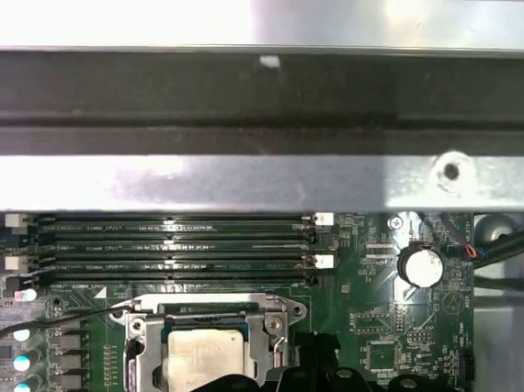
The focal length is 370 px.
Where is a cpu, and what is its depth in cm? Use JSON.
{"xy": [204, 359], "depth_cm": 18.5}
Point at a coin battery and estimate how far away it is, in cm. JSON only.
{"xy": [421, 263], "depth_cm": 19.1}
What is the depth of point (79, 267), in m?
0.19
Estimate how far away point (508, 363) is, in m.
0.21
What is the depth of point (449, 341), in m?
0.20
